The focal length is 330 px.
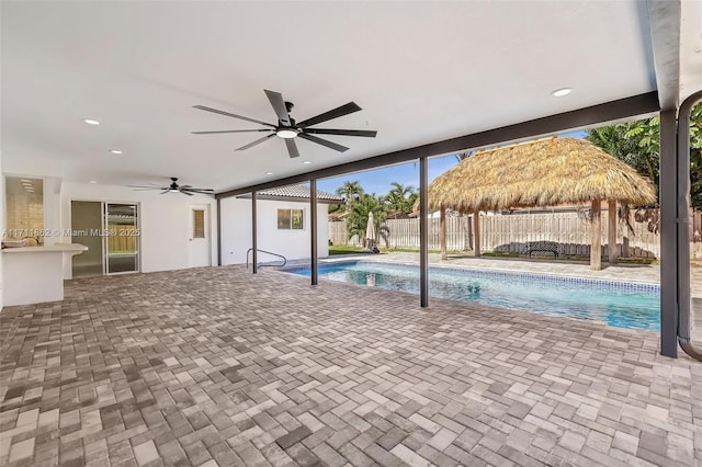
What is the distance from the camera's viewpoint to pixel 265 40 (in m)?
2.31

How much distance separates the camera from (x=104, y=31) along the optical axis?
7.22 ft

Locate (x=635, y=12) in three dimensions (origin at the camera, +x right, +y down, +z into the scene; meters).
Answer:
(1.76, -1.37, 2.02)

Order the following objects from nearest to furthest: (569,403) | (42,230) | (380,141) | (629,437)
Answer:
(629,437)
(569,403)
(380,141)
(42,230)

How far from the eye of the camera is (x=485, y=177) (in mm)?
10461

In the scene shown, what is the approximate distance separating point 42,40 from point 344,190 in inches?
782

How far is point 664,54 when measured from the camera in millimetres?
2137

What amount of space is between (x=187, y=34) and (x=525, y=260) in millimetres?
11631

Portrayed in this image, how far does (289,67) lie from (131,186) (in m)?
9.28

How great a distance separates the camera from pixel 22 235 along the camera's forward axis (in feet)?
21.8

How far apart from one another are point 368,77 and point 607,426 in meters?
3.19

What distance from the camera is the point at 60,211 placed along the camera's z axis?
8703 millimetres

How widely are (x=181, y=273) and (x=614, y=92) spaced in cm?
1046

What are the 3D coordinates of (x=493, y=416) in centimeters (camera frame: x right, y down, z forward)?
(101, 130, 231)

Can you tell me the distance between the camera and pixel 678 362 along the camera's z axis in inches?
123

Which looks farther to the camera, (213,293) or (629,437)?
(213,293)

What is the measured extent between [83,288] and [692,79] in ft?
34.3

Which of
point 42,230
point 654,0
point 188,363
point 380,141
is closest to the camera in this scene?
point 654,0

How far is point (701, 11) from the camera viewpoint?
1977 mm

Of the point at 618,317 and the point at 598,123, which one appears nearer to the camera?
the point at 598,123

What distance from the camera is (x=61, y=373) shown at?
3.06 meters

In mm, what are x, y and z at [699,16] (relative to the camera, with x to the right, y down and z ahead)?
(2179, -1355, 2035)

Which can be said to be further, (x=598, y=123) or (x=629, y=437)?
(x=598, y=123)
